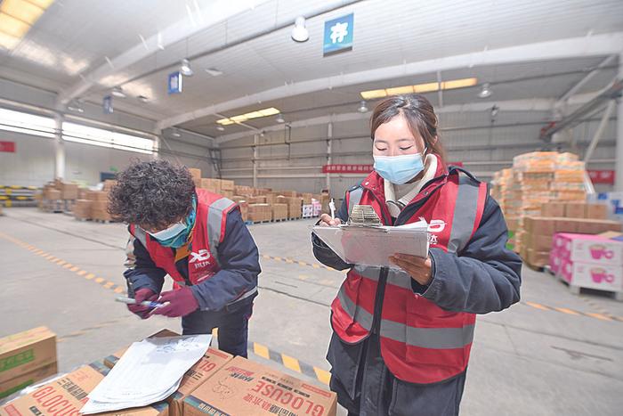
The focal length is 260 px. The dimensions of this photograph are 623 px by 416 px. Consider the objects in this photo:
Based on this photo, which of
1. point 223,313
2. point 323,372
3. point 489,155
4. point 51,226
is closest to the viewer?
point 223,313

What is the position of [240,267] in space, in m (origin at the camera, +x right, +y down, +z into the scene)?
(-0.34, 0.29, 1.23)

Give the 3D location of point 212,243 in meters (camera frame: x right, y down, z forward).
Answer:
(-0.47, 0.17, 1.21)

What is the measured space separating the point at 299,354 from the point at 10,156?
19.0 metres

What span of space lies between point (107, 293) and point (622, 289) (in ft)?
22.7

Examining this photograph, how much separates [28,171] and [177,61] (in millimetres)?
11765

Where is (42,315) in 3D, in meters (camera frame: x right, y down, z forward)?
(-2.91, 1.16, 2.78)

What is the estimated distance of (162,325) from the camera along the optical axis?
2672 mm

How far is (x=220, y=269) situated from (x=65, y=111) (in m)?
18.6

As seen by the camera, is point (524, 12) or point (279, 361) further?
point (524, 12)

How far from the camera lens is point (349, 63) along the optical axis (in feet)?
30.6

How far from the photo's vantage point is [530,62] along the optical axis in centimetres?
834

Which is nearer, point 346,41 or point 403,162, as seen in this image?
point 403,162

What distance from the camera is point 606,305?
11.2 ft

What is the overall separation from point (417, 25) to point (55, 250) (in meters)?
10.2

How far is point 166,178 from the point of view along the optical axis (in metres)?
1.04

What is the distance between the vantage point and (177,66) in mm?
9750

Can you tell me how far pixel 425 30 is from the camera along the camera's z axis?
7.19 meters

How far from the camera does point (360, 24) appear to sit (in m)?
7.19

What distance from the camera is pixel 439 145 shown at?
976 mm

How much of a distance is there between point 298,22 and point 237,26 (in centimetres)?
275

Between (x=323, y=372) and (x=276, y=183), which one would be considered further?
(x=276, y=183)

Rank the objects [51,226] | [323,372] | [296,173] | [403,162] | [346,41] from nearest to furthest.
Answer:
[403,162] < [323,372] < [346,41] < [51,226] < [296,173]
